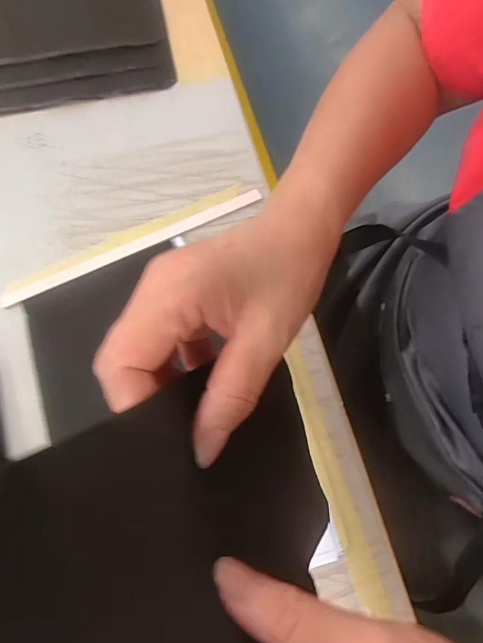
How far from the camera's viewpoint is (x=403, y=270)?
400mm

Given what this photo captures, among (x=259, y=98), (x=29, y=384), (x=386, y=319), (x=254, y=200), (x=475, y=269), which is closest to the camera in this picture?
(x=475, y=269)

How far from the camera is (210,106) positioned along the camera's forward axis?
14.29 inches

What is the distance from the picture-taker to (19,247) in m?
0.325

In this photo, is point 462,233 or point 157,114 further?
point 157,114

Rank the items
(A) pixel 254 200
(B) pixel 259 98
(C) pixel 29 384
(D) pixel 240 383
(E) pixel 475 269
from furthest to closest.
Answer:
(B) pixel 259 98 > (A) pixel 254 200 > (C) pixel 29 384 > (E) pixel 475 269 > (D) pixel 240 383

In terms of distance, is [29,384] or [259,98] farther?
[259,98]

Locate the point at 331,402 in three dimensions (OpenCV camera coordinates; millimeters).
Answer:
(65, 59, 298)

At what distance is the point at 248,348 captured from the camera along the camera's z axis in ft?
0.570

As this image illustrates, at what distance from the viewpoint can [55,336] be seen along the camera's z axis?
310mm

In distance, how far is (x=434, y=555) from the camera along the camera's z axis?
14.15 inches

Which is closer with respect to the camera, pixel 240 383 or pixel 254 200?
pixel 240 383

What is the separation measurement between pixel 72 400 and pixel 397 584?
25.4 centimetres

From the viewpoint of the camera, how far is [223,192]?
0.344 m

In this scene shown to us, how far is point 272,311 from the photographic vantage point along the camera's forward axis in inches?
6.92

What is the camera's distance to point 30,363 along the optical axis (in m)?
0.302

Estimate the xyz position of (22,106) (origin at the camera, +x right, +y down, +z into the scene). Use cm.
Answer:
(-19.0, -18.6, 35.7)

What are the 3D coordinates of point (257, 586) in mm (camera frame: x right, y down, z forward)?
(6, 103, 159)

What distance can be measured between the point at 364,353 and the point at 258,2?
1.581 m

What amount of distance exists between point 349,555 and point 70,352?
24.4 cm

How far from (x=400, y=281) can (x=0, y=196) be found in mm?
361

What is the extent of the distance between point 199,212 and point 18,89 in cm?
19.9

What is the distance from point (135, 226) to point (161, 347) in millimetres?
204
